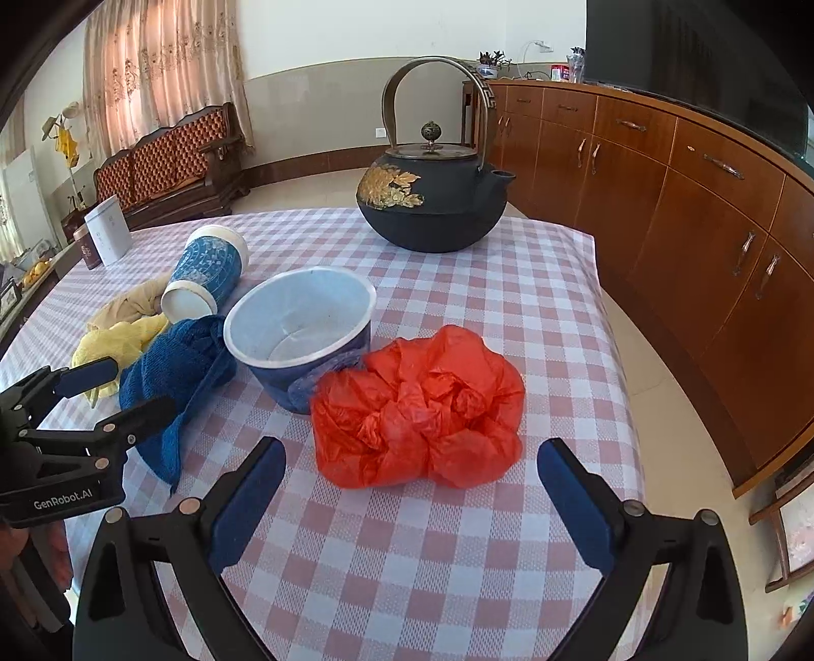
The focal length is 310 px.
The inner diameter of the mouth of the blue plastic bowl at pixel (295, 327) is 3.0 inches.
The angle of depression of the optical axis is 43°.
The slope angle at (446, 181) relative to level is 48°.
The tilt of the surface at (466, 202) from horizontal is 70°.
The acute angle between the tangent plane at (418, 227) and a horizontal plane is 67°.
